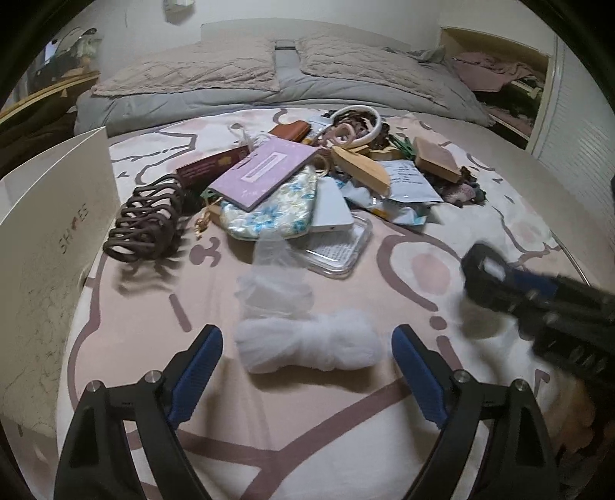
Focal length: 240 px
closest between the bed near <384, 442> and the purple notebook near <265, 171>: The bed
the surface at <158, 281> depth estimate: 16.0 cm
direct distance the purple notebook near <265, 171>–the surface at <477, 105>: 139.3 cm
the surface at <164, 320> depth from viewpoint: 13.7 cm
